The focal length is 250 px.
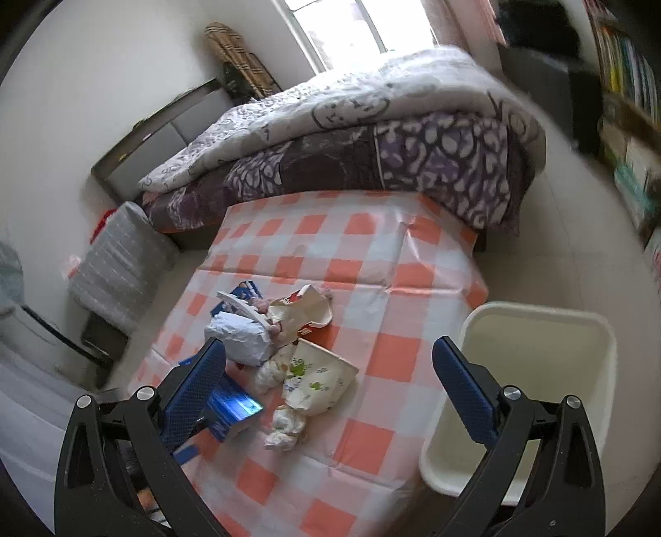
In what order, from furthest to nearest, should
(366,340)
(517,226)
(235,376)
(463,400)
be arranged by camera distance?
1. (517,226)
2. (235,376)
3. (366,340)
4. (463,400)

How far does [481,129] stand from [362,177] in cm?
27.5

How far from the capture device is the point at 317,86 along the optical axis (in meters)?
1.114

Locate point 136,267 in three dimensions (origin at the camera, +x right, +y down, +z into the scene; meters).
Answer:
(-1.147, -0.014, 1.186)

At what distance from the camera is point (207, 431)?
31.2 cm

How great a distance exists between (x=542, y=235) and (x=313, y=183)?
2.138 feet

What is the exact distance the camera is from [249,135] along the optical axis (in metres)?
0.718

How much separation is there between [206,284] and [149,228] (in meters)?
1.086

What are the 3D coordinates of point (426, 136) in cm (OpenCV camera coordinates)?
(18.4, -25.6, 41.7)

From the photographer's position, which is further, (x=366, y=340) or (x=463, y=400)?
(x=366, y=340)

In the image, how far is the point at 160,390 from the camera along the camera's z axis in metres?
0.068

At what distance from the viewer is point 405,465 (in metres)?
0.200

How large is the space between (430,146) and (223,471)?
2.135ft

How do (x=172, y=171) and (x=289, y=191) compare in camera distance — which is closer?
(x=289, y=191)

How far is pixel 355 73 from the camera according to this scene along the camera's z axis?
38.02 inches

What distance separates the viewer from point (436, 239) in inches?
15.25

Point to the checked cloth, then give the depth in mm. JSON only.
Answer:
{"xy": [372, 256], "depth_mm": 395}

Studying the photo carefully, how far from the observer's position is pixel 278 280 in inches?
17.86
